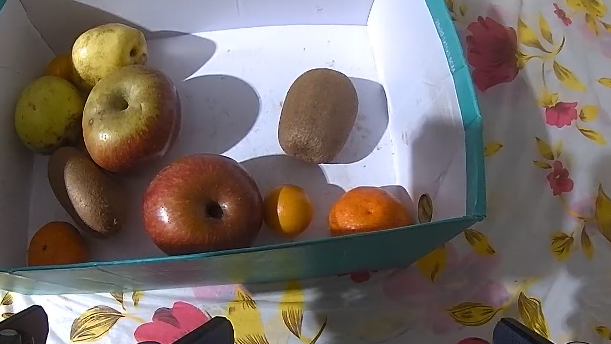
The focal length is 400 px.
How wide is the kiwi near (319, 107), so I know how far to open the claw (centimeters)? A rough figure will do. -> 5
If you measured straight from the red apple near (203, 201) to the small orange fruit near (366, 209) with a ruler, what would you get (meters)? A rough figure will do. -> 0.09
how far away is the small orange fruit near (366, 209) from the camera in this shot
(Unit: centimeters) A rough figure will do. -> 23
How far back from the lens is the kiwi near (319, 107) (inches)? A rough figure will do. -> 9
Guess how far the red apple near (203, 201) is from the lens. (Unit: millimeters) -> 197
